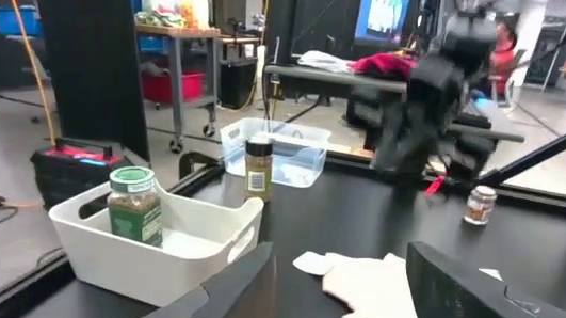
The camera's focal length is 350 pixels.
If the wrist camera were aimed at the green-lidded jar at column 133, row 201, which way should it pan to aim at the dark-lidded jar at column 259, row 144, right or left?
=> right
Reading this image like a line of Arabic text, which would you reach first, the green-lidded jar at column 133, row 201 or the dark-lidded jar at column 259, row 144?
=> the dark-lidded jar
